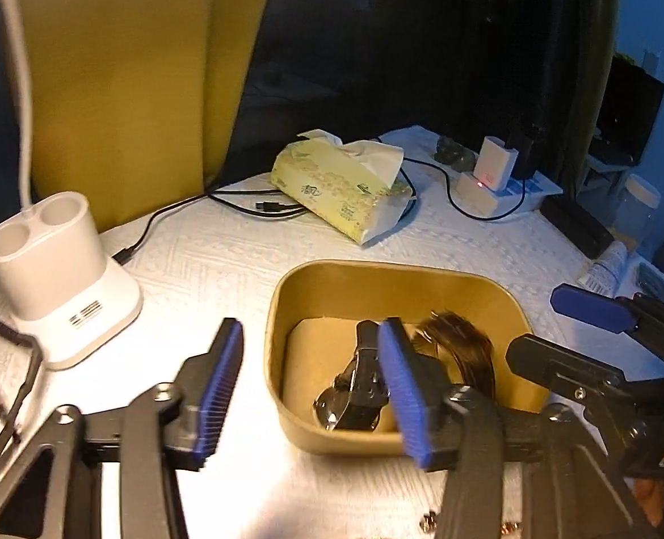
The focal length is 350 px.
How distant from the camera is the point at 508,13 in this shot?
2.183 ft

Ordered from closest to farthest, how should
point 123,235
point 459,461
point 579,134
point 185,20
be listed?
point 459,461 → point 185,20 → point 123,235 → point 579,134

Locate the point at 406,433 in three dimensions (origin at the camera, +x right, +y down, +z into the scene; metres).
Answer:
(0.020, 0.044, 0.085)

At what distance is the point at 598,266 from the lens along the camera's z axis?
332mm

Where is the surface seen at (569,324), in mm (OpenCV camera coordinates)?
(234, 60, 284)

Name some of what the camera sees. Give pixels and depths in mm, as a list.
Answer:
- tan tray (435, 276): 231 mm
- tissue pack (344, 192): 300 mm
- brown leather watch (463, 345): 177 mm
- black-strapped watch (356, 396): 143 mm

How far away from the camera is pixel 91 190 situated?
24.8 cm

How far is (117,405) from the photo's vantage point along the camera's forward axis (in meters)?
0.17

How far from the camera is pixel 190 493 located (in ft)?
0.49

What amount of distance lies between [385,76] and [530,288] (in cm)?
43.9

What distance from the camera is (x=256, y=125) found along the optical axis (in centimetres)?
40.3

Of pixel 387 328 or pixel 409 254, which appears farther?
pixel 409 254

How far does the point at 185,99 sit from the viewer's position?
0.25m

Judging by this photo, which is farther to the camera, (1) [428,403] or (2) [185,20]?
(2) [185,20]

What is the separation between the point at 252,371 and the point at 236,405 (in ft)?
0.09

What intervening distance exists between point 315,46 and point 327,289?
1.219ft

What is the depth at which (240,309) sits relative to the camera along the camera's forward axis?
0.25 metres

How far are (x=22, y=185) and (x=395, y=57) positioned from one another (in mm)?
594
